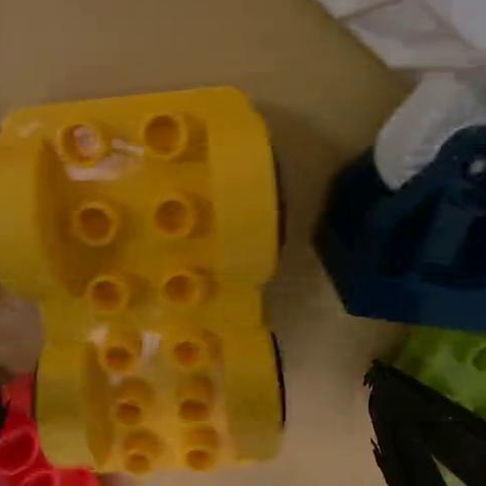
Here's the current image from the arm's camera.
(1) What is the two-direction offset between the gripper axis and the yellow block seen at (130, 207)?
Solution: 1.2 cm to the left; 4.3 cm up
